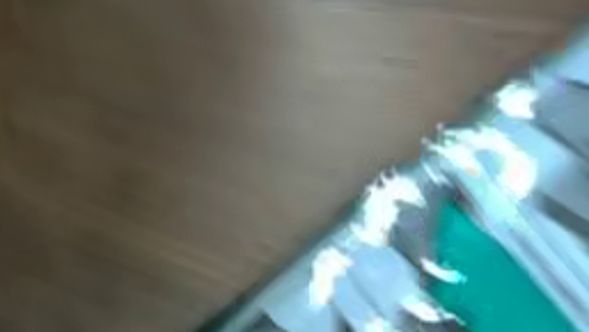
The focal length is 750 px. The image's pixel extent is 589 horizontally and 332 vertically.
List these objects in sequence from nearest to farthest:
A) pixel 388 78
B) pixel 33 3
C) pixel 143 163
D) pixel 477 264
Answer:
pixel 477 264
pixel 388 78
pixel 143 163
pixel 33 3

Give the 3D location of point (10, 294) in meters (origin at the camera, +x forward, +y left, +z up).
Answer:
(0.289, 0.115, -0.052)

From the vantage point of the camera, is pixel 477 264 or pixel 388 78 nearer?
pixel 477 264

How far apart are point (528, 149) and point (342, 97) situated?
5.7 cm

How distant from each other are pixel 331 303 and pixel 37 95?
14.6 centimetres

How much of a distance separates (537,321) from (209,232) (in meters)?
0.103

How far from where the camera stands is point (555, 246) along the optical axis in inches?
7.56

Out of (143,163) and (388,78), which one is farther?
(143,163)

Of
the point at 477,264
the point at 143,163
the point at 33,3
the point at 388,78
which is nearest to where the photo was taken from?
the point at 477,264

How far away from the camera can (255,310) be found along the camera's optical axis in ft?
0.752

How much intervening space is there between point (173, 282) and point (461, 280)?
0.100 meters

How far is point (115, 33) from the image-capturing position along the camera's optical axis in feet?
0.874

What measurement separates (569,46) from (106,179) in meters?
0.158

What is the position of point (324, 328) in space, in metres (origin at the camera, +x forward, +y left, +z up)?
(0.217, -0.007, -0.046)

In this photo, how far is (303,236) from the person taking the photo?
235mm

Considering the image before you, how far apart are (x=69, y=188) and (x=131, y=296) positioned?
4.9 cm

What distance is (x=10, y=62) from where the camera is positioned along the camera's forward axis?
0.290 meters

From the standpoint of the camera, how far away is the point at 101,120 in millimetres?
270

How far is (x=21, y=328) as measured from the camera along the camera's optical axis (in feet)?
0.940

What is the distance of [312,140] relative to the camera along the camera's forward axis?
23.4cm

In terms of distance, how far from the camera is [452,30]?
0.710 feet

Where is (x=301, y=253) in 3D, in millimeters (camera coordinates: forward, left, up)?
(234, -1, -26)
